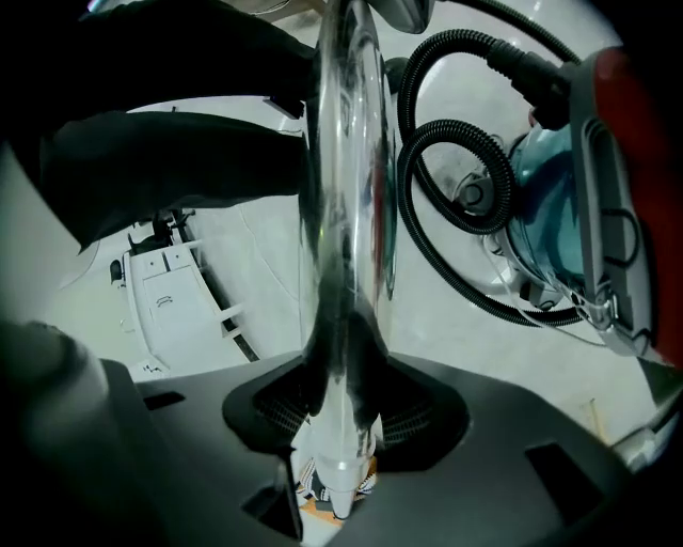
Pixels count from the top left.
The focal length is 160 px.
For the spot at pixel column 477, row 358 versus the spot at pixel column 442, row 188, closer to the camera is the spot at pixel column 442, row 188.
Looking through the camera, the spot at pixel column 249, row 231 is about 31 inches away.
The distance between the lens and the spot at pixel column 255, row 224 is 29 inches.
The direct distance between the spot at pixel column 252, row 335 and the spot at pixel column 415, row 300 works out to 51 inches.
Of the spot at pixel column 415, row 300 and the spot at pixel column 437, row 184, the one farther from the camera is the spot at pixel column 415, row 300.
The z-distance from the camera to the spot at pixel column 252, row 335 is 47 inches.
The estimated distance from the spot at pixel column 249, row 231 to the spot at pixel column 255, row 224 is 3 inches.
